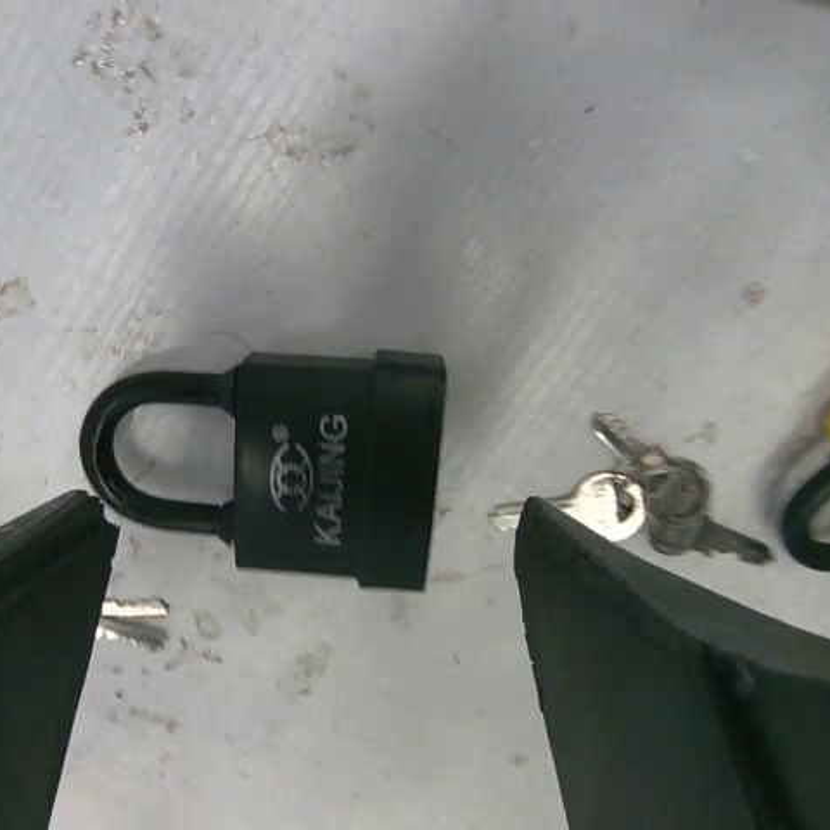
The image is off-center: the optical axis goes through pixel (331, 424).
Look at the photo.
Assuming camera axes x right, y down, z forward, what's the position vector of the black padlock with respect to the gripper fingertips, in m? [0.007, -0.019, 0.020]
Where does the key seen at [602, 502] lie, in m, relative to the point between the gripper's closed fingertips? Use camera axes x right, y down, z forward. [0.078, 0.004, 0.051]
